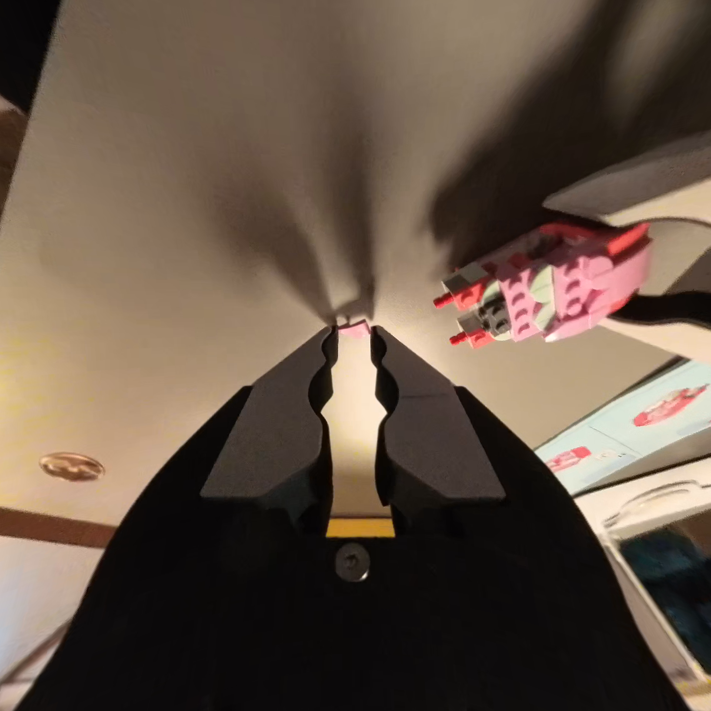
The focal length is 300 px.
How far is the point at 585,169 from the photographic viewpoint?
12.3 centimetres

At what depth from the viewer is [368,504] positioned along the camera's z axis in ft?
0.956

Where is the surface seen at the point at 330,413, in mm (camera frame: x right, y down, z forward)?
(-17, 39, 200)

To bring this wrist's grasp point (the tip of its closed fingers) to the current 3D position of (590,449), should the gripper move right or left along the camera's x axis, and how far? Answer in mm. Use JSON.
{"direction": "right", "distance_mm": 215}

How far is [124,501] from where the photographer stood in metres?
0.235

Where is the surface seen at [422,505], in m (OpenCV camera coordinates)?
(0.015, 0.034, 0.068)

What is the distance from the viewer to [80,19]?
0.272 ft

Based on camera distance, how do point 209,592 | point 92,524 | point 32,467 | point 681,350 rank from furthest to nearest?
1. point 92,524
2. point 32,467
3. point 681,350
4. point 209,592

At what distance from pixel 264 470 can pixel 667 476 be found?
455 mm

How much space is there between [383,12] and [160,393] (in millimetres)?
192

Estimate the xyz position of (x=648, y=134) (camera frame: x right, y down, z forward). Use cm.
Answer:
(11.6, -8.7, 11.8)

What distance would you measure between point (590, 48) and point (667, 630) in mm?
514

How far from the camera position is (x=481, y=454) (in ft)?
0.240

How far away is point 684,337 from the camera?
108mm

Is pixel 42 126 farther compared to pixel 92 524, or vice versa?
pixel 92 524

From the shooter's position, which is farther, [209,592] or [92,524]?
[92,524]

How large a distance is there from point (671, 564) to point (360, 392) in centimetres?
438.1

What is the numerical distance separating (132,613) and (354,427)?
0.170 metres

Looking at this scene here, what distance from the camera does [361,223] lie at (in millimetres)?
126

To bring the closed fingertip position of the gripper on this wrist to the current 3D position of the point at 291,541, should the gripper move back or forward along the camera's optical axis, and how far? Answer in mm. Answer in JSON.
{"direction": "back", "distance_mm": 100}

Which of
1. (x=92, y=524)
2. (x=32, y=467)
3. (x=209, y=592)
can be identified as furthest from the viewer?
(x=92, y=524)

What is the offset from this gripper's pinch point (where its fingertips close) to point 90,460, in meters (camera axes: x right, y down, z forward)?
(-0.176, 0.084, 0.046)

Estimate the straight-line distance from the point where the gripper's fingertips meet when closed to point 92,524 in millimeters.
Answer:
289

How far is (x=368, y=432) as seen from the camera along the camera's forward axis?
21.8 cm

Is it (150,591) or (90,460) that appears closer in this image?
(150,591)

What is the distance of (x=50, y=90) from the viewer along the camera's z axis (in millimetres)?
91

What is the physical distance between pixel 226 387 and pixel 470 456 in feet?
0.477
